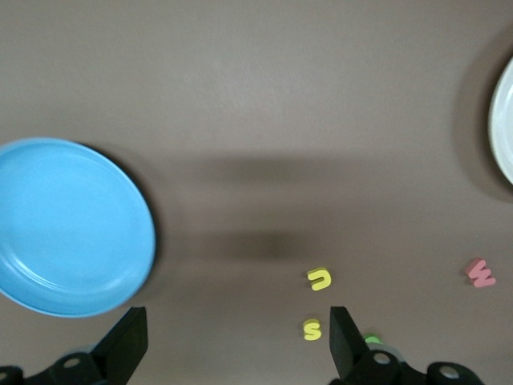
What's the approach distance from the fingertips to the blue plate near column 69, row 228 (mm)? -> 181 mm.
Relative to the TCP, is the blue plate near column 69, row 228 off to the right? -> No.
